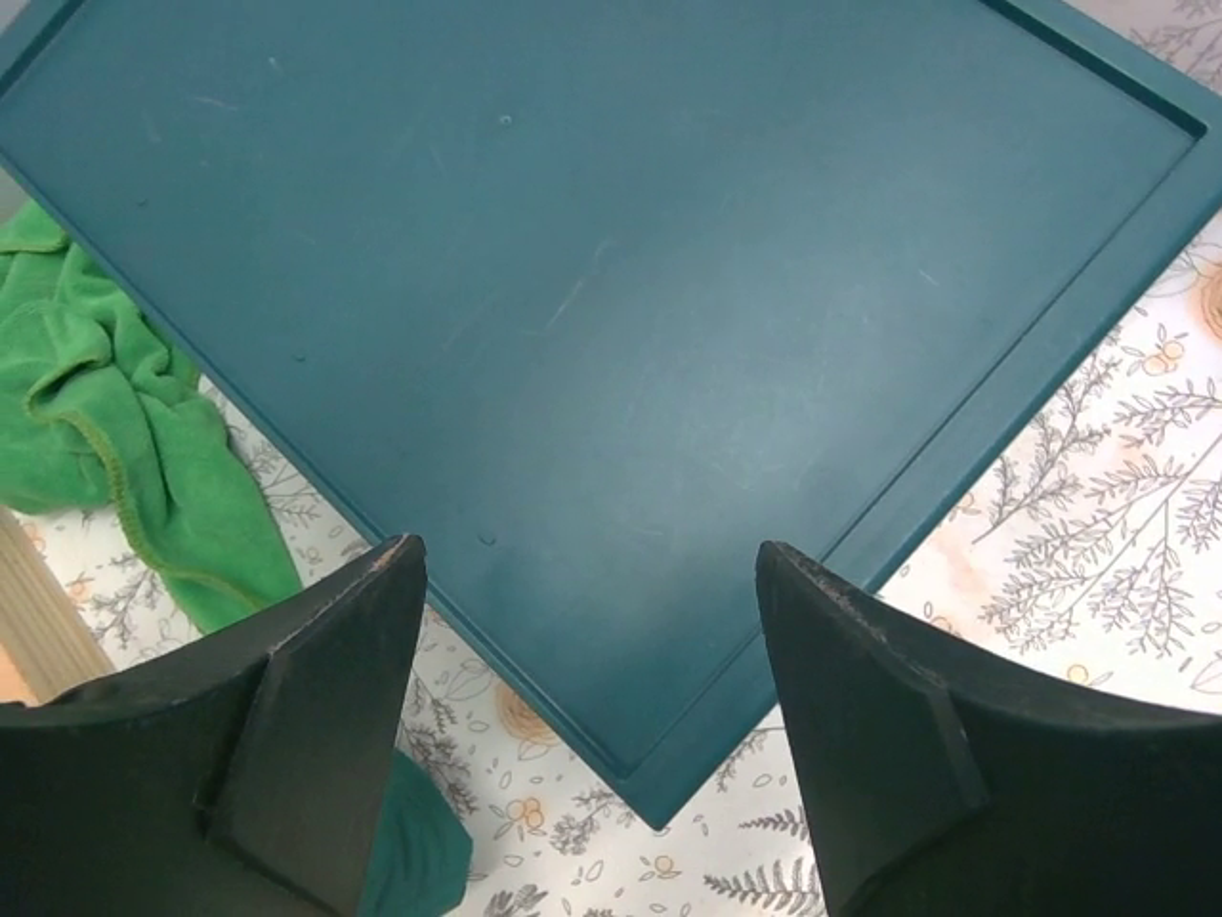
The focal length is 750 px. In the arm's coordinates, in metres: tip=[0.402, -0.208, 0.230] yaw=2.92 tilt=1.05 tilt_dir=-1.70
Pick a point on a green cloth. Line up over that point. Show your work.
Green cloth: at (115, 440)
Spot straight below the gripper: (618, 564)
Gap right in the image ≈ -0.250 m
Gap up in the image ≈ 0.060 m
Image right, in the arm's axes = (cos(yaw), sin(yaw)) = (cos(2.92), sin(2.92)) = (-0.976, 0.220)
Image up, in the arm's axes = (-sin(yaw), cos(yaw)) = (-0.220, -0.976)
Move = gap right · image right + gap up · image up = -0.250 · (-0.976, 0.220) + 0.060 · (-0.220, -0.976) = (0.231, -0.114) m
Target = tip + move = (0.402, -0.208) + (0.231, -0.114) = (0.633, -0.322) m
Distance to move = √(0.231² + (-0.114)²) = 0.258 m
Lined up to begin with (within 0.02 m)? 0.258 ≥ 0.02, so no
